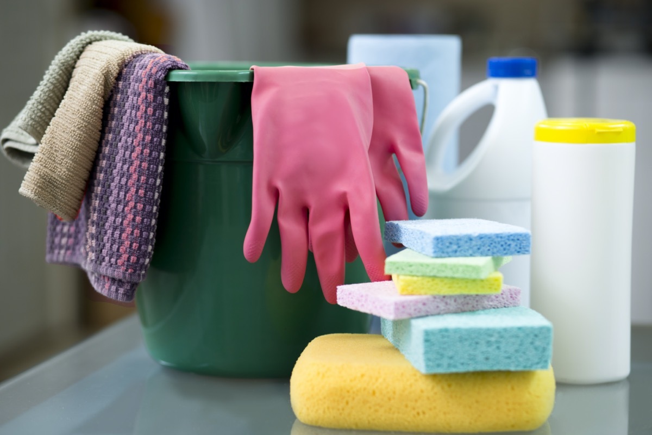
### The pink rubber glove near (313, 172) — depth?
862 millimeters

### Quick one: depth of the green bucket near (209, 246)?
910 millimeters

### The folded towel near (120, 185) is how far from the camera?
883 millimeters

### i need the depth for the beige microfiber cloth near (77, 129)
888 millimeters

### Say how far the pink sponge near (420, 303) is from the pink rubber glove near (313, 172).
138 millimeters

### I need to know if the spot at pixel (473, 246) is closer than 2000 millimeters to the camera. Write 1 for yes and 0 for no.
1

